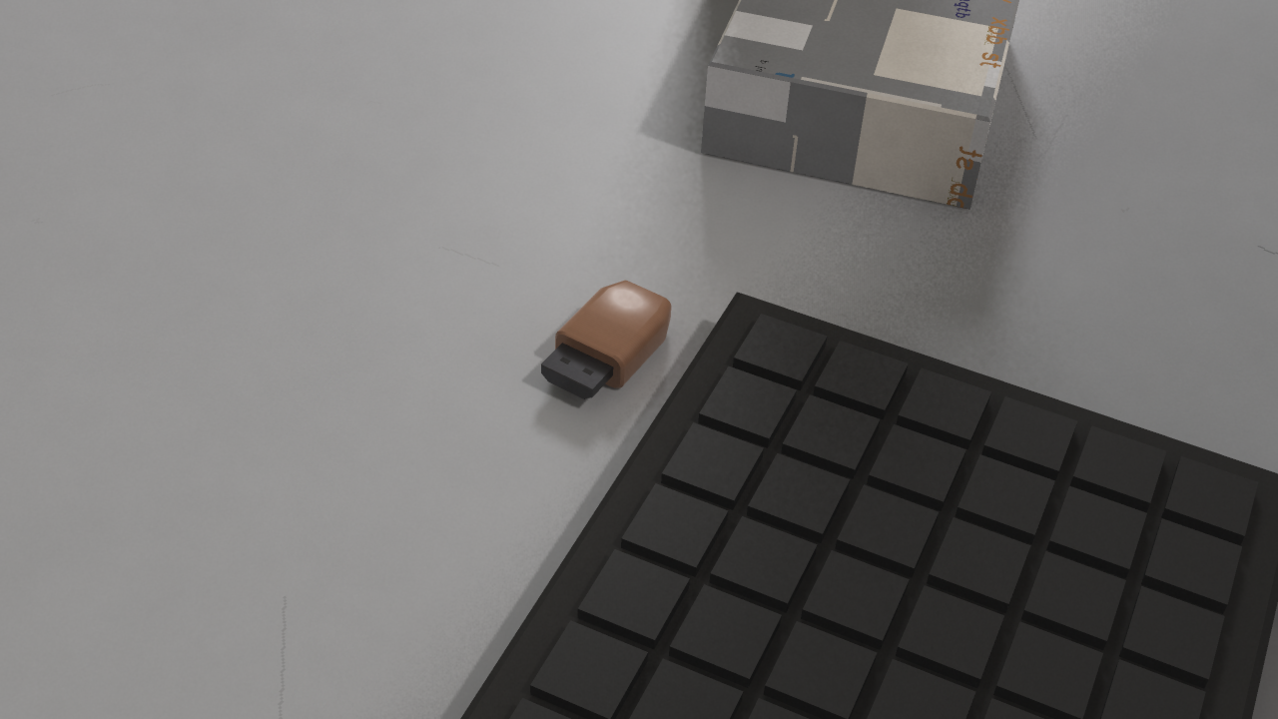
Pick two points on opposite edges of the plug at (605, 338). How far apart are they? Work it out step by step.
True size ~ 2.0 cm
Endpoints: (578, 311), (636, 369)
Size in pixels = sqrt((636 - 578)**2 + (369 - 311)**2) = 82 px
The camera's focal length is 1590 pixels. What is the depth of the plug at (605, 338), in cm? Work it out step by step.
Distance from the camera = focal length * true size / size in pixels = 1590 * 2.0 / 82 = 38.8 cm
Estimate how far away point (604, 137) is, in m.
0.43
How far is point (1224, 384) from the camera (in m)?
0.37
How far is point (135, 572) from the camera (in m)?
0.32
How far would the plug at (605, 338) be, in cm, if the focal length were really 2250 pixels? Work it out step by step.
Distance from the camera = focal length * true size / size in pixels = 2250 * 2.0 / 82 = 54.9 cm
